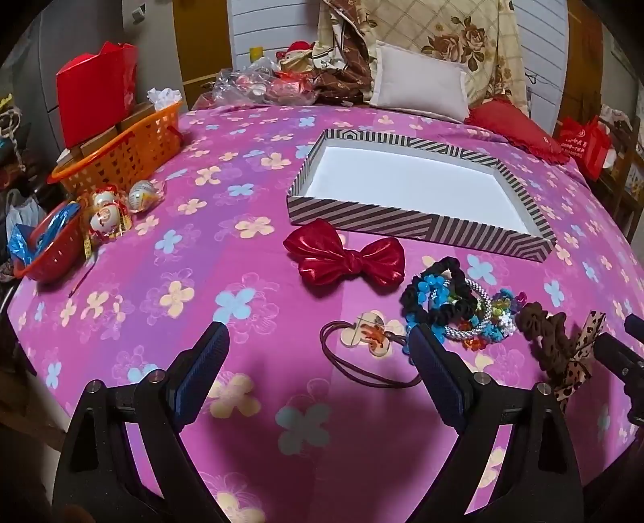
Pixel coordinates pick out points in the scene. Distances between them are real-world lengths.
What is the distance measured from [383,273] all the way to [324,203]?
91mm

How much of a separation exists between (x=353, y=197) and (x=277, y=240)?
111 mm

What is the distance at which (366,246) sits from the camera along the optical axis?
0.224 meters

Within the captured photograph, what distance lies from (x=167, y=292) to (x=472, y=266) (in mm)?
308

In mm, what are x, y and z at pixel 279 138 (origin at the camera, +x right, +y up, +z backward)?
(-78, 251, -453)

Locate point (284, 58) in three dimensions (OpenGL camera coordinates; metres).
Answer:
(-0.155, 0.942, -0.842)

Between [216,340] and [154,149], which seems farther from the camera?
[154,149]

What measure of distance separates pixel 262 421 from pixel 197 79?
149.8cm

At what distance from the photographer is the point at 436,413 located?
135 mm

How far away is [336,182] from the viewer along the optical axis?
1.048 ft

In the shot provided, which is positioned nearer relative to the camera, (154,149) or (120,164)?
(120,164)

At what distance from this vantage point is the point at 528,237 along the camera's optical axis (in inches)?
7.84

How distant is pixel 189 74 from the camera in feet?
3.015

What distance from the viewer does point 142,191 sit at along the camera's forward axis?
0.281 meters

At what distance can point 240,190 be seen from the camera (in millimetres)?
321

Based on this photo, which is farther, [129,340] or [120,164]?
[120,164]

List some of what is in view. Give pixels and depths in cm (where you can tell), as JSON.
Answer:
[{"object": "orange basket", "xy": [121, 157], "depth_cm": 29.7}, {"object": "black scrunchie", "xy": [455, 302], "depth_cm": 17.7}, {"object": "empty striped box", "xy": [419, 232], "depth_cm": 23.6}, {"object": "red bag", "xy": [95, 95]}, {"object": "leopard ribbon", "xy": [552, 338]}, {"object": "red satin bow", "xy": [346, 260], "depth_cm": 20.4}]

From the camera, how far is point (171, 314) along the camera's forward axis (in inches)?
7.57
